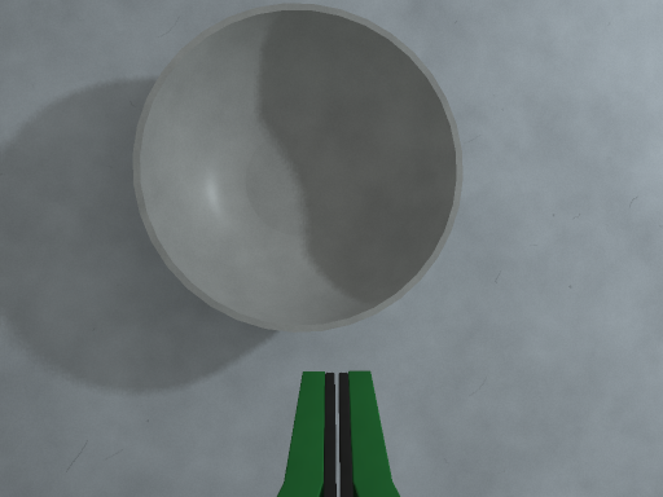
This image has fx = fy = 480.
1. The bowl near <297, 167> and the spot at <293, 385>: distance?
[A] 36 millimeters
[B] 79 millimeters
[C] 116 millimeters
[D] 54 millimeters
[C] 116 millimeters
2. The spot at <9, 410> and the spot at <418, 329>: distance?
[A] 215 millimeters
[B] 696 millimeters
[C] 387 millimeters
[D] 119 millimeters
[A] 215 millimeters
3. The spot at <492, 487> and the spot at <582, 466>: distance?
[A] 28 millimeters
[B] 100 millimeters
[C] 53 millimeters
[C] 53 millimeters
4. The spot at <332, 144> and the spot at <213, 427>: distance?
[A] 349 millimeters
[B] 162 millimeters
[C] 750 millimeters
[B] 162 millimeters
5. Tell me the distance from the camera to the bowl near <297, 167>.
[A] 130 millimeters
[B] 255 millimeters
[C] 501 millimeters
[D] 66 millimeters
[B] 255 millimeters
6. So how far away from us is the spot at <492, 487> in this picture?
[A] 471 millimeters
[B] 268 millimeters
[B] 268 millimeters
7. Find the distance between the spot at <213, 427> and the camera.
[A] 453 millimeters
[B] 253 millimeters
[B] 253 millimeters
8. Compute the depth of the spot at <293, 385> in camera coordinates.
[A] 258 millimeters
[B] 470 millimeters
[A] 258 millimeters
